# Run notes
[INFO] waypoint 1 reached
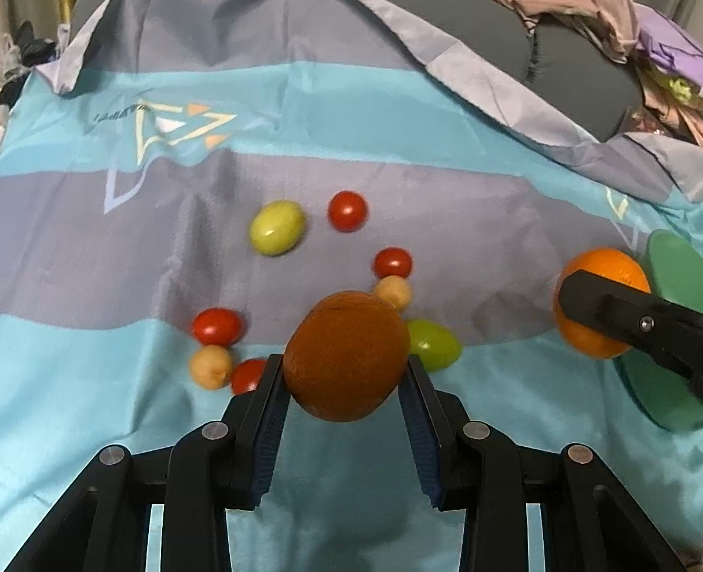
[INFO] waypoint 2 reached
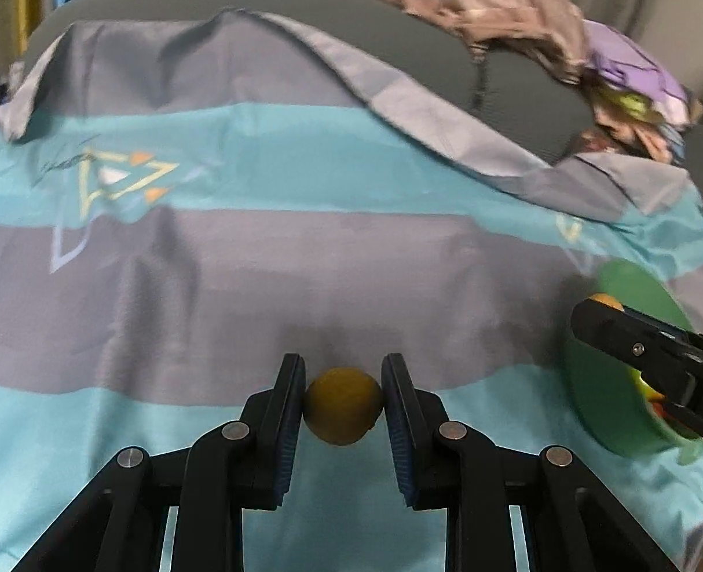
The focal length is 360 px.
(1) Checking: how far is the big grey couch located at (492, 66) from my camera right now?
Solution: 47.7 centimeters
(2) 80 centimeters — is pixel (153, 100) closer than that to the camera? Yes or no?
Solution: yes
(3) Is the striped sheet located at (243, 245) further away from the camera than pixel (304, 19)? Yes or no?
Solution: no
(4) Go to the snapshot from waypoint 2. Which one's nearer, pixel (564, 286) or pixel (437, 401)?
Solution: pixel (437, 401)
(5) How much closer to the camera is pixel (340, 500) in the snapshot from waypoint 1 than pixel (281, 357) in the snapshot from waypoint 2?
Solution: 7.7 centimeters
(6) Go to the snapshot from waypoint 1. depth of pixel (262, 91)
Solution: 39.2 centimeters
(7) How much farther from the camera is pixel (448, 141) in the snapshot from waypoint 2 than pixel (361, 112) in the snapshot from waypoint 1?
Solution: 6.6 centimeters
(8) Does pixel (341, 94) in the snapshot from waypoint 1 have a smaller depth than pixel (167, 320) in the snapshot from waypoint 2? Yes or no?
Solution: no
